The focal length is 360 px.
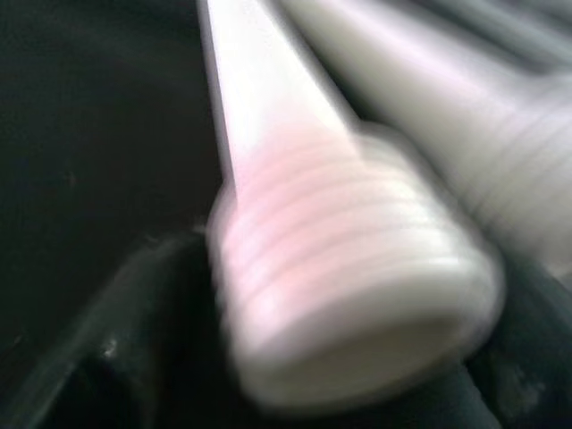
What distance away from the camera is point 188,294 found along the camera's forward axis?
0.231 feet

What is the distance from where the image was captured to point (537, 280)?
63mm

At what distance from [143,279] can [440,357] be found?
0.188ft

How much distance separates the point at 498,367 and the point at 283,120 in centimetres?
6.3

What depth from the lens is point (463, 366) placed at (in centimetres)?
7.0

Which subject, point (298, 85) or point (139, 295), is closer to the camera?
point (139, 295)

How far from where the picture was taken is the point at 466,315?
2.52 inches

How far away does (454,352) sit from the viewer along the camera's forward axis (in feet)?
0.225

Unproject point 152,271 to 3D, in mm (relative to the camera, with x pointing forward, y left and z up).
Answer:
(67, 25, -12)

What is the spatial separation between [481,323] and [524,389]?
0.038ft

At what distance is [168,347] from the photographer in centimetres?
6.4

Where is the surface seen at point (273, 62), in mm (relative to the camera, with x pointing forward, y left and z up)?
(102, 3, 41)

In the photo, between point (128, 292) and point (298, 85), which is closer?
point (128, 292)

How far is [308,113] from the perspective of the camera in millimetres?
81

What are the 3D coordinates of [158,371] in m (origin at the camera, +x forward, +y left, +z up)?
(0.062, 0.022, -0.028)

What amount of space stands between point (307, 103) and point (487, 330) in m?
0.060

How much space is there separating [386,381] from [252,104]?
2.67 inches

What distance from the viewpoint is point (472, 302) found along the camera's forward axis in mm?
63

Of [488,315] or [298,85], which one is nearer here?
[488,315]

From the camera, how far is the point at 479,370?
65 millimetres
